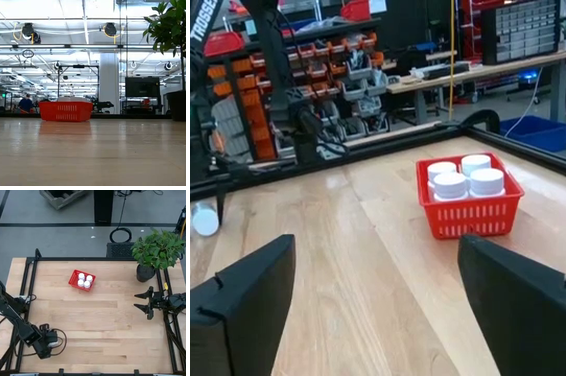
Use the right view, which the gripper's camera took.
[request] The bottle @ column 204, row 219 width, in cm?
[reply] 4.4 cm
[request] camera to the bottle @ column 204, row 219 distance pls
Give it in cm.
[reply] 55.5 cm
